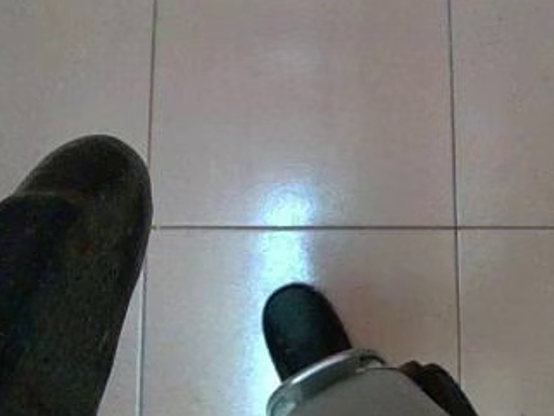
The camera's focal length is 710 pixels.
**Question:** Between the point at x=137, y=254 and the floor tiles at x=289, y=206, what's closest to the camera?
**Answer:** the point at x=137, y=254

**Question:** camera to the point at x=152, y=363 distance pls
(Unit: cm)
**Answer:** about 67.5 centimetres

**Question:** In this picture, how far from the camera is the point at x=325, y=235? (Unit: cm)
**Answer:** about 67.4 centimetres

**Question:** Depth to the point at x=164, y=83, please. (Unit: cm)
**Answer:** about 68.5 centimetres

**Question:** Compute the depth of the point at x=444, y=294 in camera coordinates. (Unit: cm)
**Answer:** about 66.8 centimetres

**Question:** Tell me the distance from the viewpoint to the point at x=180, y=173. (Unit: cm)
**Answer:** about 68.1 centimetres

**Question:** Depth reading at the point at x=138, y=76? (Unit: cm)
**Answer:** about 68.7 centimetres

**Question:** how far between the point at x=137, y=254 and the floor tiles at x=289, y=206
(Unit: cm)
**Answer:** about 57.4 centimetres

